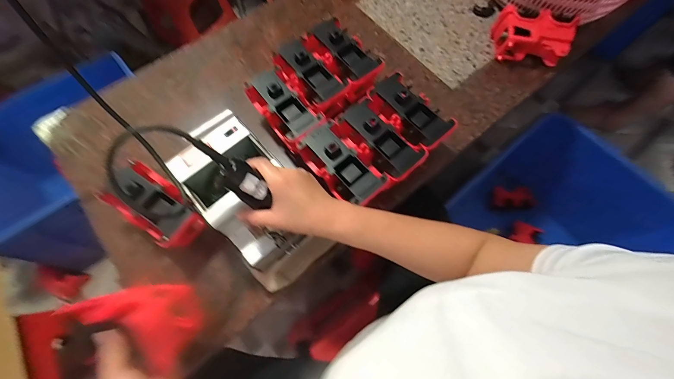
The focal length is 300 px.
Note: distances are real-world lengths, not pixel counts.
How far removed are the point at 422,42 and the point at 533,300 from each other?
63.6cm

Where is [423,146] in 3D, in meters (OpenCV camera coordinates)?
(0.144, -0.070, 0.490)

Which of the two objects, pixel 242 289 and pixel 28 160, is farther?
pixel 28 160

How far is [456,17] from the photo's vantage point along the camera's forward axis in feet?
2.355

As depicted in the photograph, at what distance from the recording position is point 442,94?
2.110 ft

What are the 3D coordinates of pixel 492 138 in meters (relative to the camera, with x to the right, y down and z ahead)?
(0.751, -0.248, 1.433)

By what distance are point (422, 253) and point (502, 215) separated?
1023 mm

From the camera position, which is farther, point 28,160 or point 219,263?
point 28,160

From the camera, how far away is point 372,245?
0.380 m

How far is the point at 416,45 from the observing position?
0.693m

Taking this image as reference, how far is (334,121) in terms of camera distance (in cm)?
50.9

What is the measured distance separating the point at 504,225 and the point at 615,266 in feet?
3.656

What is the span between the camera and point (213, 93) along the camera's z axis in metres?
0.639

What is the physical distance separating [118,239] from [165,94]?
31.4 cm

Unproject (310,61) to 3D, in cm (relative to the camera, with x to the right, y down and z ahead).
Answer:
(-4.8, -23.5, 54.6)

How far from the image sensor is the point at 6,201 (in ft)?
3.275

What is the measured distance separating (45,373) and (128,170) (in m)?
0.501

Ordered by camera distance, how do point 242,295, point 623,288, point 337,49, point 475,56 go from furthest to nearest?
point 475,56
point 337,49
point 242,295
point 623,288

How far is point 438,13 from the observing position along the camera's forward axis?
723 millimetres

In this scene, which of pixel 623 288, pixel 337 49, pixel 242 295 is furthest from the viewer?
pixel 337 49

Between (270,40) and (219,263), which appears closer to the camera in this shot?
(219,263)

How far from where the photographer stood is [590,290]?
0.719 feet

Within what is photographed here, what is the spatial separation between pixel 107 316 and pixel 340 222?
292 mm
